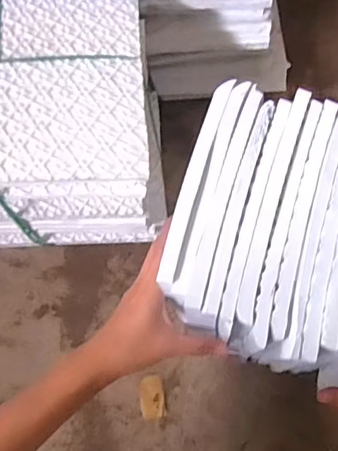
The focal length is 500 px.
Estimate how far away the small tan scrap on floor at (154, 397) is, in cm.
58.0
